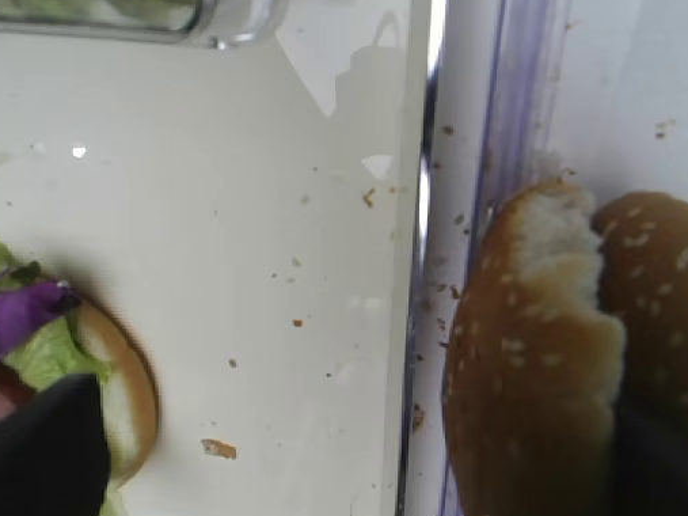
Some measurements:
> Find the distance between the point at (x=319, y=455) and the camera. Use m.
0.234 metres
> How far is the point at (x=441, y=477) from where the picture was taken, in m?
0.227 metres
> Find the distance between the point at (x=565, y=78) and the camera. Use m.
0.165 metres
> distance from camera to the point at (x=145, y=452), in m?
0.241 metres
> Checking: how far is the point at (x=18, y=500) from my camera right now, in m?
0.090 metres
